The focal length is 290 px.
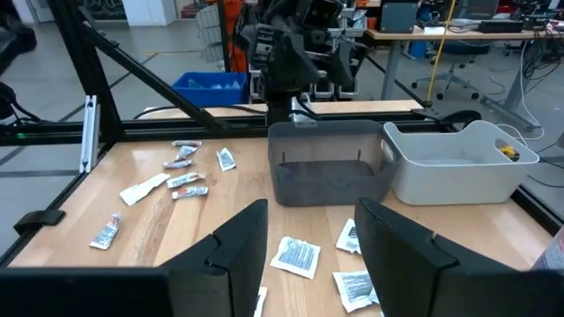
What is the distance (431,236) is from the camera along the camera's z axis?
0.237 ft

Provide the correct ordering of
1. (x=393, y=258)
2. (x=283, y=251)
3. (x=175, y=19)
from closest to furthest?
(x=393, y=258) < (x=283, y=251) < (x=175, y=19)

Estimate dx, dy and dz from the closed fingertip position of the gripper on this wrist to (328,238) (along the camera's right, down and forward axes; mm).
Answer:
(51, 88, 281)

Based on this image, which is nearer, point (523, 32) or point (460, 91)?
point (523, 32)

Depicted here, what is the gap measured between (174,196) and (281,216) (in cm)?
17.8

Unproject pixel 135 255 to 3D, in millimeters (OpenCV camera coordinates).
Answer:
(-191, 124, 367)

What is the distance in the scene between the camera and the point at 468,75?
3.50m

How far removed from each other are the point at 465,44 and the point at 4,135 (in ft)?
11.60

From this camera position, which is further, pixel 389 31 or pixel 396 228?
pixel 389 31

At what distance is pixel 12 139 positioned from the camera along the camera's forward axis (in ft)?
1.99

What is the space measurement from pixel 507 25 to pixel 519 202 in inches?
91.64

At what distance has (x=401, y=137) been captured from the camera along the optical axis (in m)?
0.53

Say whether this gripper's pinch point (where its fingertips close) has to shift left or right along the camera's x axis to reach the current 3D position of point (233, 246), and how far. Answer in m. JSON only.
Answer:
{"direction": "left", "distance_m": 0.022}

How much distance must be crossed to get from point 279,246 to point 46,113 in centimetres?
310.9

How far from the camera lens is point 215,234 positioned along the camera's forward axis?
2.90 inches

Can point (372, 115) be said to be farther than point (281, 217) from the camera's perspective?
Yes

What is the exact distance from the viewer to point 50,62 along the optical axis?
3.81 m

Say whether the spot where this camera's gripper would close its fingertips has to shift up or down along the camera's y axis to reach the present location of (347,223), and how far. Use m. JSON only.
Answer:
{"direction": "down", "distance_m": 0.073}

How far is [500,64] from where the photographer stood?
3807mm

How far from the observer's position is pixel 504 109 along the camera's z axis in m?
2.59

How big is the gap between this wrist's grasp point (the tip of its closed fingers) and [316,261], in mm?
274

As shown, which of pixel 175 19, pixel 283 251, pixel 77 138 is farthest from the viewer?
pixel 175 19

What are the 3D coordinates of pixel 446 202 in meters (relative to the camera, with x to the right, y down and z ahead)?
(0.252, 0.065, 0.438)

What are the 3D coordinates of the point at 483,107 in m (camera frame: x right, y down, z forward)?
(1.948, -0.506, 2.752)

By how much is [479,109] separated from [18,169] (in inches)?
149.74

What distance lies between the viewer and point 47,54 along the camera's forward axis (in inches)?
160.43

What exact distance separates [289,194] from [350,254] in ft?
0.40
